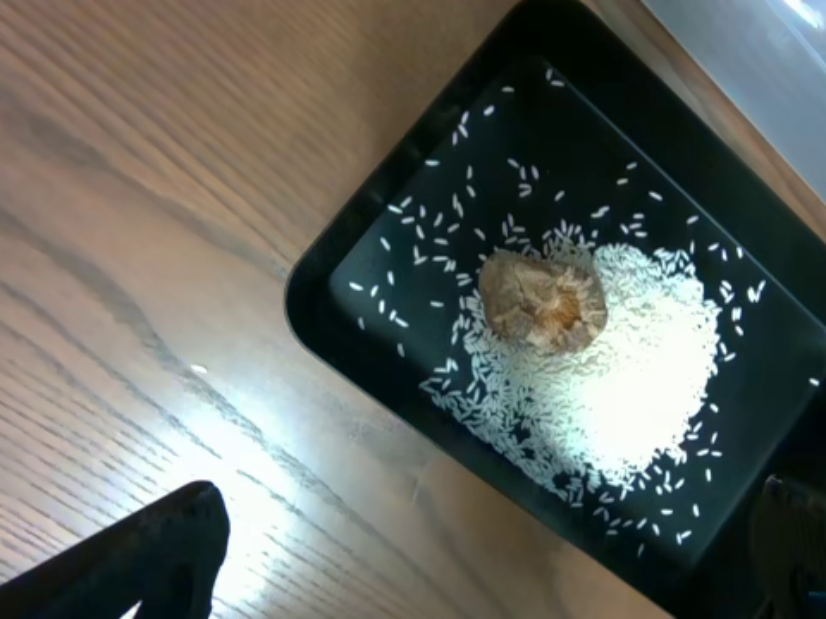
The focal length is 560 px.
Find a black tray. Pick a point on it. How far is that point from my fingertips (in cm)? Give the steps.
Where the fingertips would meet: pixel (485, 507), depth ≈ 9.5 cm
Black tray: pixel (587, 117), depth ≈ 28.3 cm
Forward = object depth - fingertip depth = 28.3 - 9.5 = 18.8 cm
Right of the fingertips ≈ 5.0 cm
Down from the fingertips ≈ -13.1 cm
Total distance = √(forward² + right² + down²) = √(18.8² + 5.0² + (-13.1)²) = 23.5 cm
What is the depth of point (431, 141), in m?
0.264
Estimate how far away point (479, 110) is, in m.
0.271
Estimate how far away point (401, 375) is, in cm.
26.7
